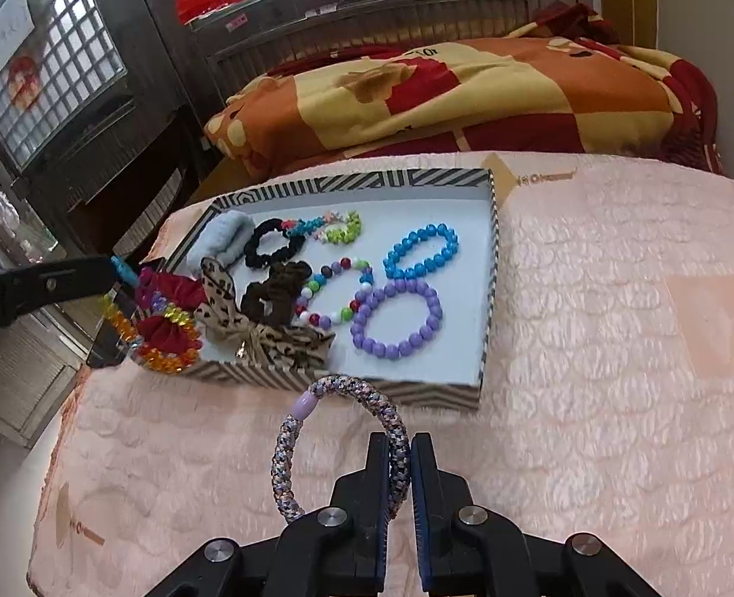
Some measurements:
**Question:** Which is nearer in depth, pixel <644, 373> or pixel <424, 281>? Tell me briefly.
**Answer:** Pixel <644, 373> is closer.

**Question:** Which is nearer in depth, pixel <391, 464> or pixel <113, 371>? Tell me briefly.
**Answer:** Pixel <391, 464> is closer.

**Question:** How far is pixel <342, 352> from where the picture was taken? Tell me briefly.
**Answer:** Approximately 10.2 in.

